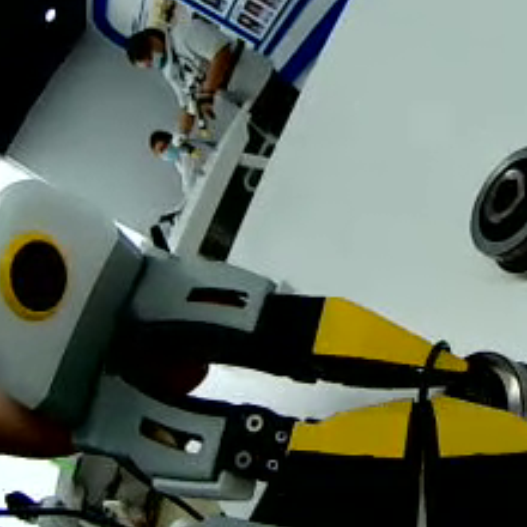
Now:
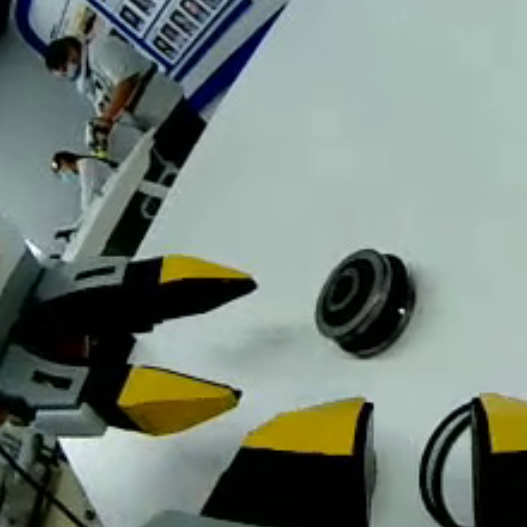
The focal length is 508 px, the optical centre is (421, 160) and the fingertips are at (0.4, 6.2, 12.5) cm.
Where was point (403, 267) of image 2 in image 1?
out of view
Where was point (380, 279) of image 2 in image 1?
out of view
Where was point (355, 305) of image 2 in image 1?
[523, 213]
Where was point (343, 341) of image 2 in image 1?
[509, 258]
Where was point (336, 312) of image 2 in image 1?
[498, 223]
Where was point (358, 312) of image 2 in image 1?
out of view
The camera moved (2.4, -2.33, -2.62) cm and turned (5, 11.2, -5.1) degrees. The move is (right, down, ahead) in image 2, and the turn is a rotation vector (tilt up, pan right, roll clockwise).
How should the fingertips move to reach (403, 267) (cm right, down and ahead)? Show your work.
Match in image 1: out of view, so can't triangulate
Estimated depth: about 20.2 cm
Right of the camera = (x - centre x) * depth / focal length = (403 - 421) * 20.2 / 508 = -0.7 cm
Down from the camera = (y - centre y) * depth / focal length = (267 - 160) * 20.2 / 508 = 4.3 cm
Offset = (right, down, depth) - fingertips = (-0.7, 4.3, 20.2) - (0.4, 6.2, 12.5) = (-1.1, -1.9, 7.7) cm
Between the fingers? no
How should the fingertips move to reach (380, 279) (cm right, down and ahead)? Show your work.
Match in image 1: out of view, so can't triangulate
Estimated depth: about 19.2 cm
Right of the camera = (x - centre x) * depth / focal length = (380 - 421) * 19.2 / 508 = -1.5 cm
Down from the camera = (y - centre y) * depth / focal length = (279 - 160) * 19.2 / 508 = 4.5 cm
Offset = (right, down, depth) - fingertips = (-1.5, 4.5, 19.2) - (0.4, 6.2, 12.5) = (-1.9, -1.7, 6.7) cm
Between the fingers? no
